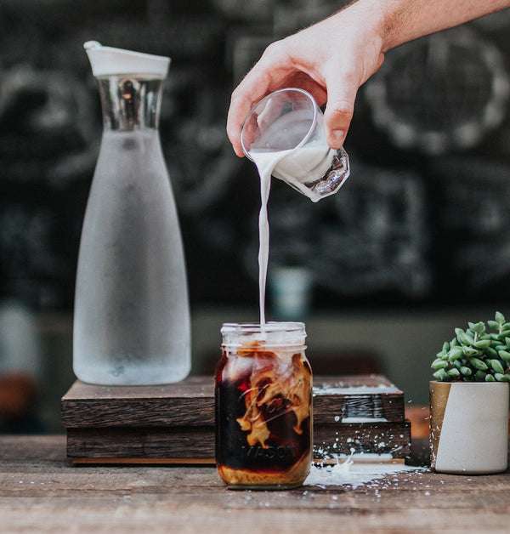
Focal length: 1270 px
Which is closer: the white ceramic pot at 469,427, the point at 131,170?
the white ceramic pot at 469,427

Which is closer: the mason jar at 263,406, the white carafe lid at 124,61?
the mason jar

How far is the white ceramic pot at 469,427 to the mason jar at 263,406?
6.9 inches

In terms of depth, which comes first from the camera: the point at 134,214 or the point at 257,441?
the point at 257,441

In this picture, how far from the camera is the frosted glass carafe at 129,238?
45.6 inches

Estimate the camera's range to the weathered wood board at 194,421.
42.2 inches

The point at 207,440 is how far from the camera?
42.4 inches

